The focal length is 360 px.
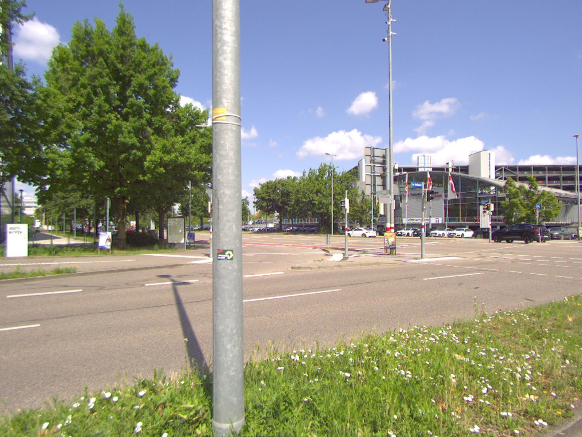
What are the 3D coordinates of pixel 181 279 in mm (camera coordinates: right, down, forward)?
(-3000, 1606, 9625)

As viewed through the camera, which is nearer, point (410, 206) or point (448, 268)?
point (448, 268)

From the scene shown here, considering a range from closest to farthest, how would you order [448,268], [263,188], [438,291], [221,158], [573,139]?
[221,158], [438,291], [448,268], [573,139], [263,188]

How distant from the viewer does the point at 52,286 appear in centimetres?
872

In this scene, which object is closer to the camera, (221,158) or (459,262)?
(221,158)

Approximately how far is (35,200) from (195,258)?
1317 centimetres

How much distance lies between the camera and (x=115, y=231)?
30.1 m

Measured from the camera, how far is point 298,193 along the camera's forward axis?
2481 inches

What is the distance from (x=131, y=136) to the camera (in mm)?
20589

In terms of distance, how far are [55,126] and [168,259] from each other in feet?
35.8

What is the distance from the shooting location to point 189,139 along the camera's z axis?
83.8ft

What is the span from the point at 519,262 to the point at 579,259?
147 inches

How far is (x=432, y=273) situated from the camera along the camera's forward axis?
1078cm

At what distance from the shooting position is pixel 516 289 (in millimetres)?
8336

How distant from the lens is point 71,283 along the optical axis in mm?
9037

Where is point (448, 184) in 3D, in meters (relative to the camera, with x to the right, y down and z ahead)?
(20.03, -4.14, 47.04)

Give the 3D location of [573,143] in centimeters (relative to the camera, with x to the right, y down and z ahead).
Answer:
(2851, -731, 3789)

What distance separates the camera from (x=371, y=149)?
22532 millimetres

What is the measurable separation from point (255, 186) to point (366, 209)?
82.4 feet

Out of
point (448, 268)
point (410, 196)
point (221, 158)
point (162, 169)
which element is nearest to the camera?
point (221, 158)

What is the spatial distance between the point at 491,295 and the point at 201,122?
23.8 ft

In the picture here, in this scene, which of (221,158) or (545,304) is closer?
(221,158)

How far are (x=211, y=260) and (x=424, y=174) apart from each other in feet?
134
